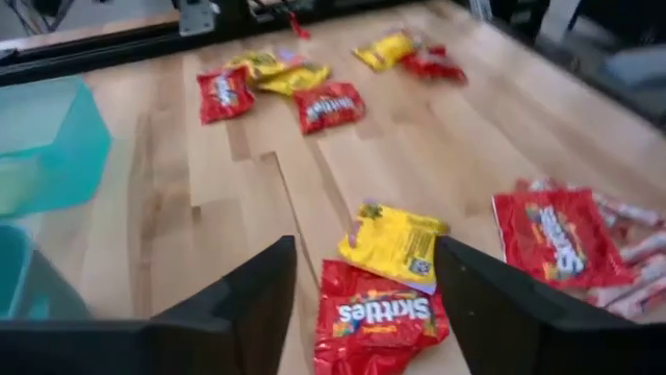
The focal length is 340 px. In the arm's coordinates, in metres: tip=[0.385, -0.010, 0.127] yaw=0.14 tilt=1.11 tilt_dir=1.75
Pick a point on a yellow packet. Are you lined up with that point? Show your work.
Yellow packet: at (396, 240)
Where the gripper would land, going straight down: (374, 363)
Error right in the image ≈ 0.022 m
Error up in the image ≈ 0.079 m
Image right, in the arm's axes = (cos(yaw), sin(yaw)) = (cos(0.14), sin(0.14)) = (0.990, 0.140)
Image up, in the arm's axes = (-sin(yaw), cos(yaw)) = (-0.140, 0.990)
Move = error right × image right + error up × image up = 0.022 × (0.990, 0.140) + 0.079 × (-0.140, 0.990) = (0.011, 0.081) m
Target = tip + move = (0.385, -0.010) + (0.011, 0.081) = (0.396, 0.071) m
Distance to move = √(0.011² + 0.081²) = 0.082 m
Lined up (within 0.02 m)? 0.082 ≥ 0.02, so no
